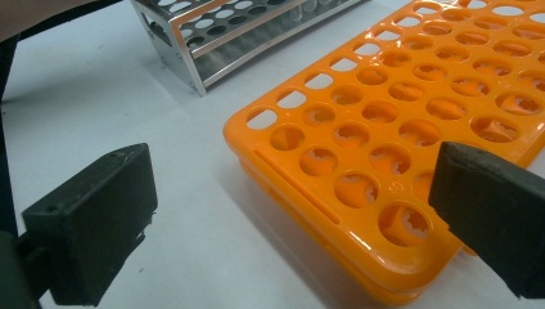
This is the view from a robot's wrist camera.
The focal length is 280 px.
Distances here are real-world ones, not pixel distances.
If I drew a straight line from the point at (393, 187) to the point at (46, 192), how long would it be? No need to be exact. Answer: Roughly 25cm.
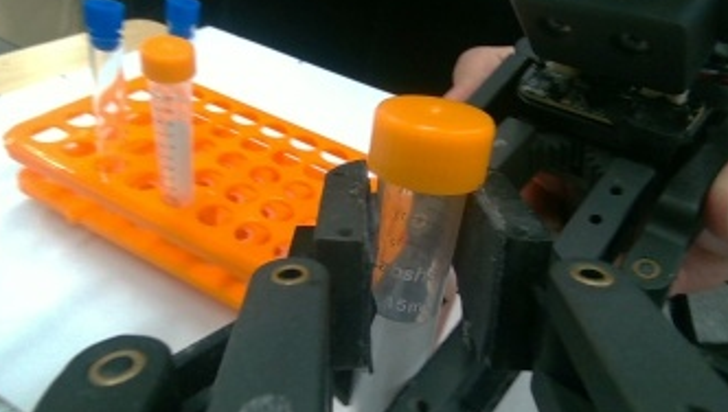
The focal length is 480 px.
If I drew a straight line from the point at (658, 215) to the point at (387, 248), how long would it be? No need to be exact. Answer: Roughly 7cm.
